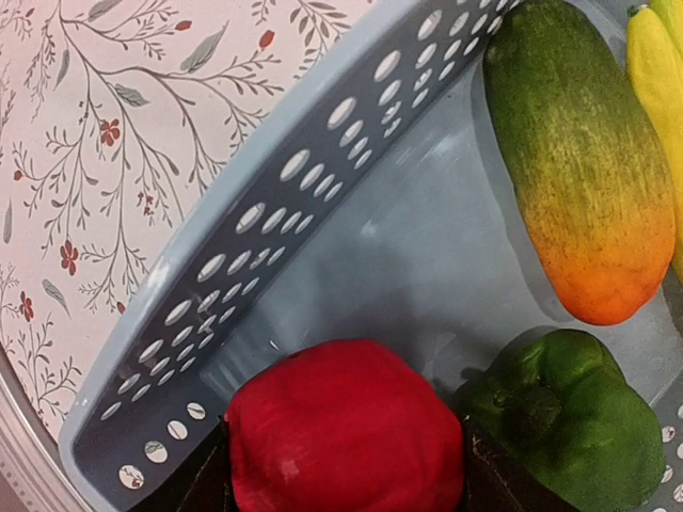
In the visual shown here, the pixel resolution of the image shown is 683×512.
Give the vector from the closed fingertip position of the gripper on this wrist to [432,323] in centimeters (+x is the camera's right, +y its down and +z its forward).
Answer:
(3.5, -2.4, 5.0)

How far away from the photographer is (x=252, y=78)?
0.145m

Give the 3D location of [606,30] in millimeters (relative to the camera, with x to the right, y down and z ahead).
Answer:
(130, -110, 123)

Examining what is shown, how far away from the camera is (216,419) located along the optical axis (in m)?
0.139

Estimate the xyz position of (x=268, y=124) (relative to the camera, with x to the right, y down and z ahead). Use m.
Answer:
(-0.013, -0.023, 0.061)

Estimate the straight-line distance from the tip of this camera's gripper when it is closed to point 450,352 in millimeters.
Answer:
67

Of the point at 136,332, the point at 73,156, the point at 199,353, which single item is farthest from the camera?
the point at 73,156

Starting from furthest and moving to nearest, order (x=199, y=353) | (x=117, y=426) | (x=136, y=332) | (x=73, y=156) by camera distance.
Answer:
(x=73, y=156), (x=199, y=353), (x=117, y=426), (x=136, y=332)

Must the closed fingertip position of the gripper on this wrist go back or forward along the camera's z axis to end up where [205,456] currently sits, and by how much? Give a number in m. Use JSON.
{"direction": "back", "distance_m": 0.020}

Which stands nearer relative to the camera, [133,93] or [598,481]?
[598,481]

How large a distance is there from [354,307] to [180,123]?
0.378ft

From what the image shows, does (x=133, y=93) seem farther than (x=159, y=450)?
Yes

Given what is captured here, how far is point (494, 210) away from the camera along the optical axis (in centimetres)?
13.7

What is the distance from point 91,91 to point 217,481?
0.658 feet

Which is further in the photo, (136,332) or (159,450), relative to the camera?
(159,450)

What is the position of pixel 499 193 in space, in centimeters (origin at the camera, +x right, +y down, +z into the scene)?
(6.3, -2.4, 13.6)

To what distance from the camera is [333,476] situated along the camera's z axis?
0.068 metres

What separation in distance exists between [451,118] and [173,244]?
0.382ft

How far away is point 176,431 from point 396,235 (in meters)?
0.116

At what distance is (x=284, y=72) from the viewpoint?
0.144 metres

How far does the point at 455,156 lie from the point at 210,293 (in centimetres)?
10.4

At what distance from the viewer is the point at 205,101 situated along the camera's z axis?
149 millimetres

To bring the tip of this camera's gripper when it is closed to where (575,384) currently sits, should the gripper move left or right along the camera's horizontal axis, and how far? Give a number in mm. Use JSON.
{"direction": "right", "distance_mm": 72}

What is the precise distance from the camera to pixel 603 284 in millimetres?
94

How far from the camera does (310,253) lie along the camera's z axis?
0.146 meters

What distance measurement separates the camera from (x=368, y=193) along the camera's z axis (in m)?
0.142

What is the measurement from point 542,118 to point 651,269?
59 millimetres
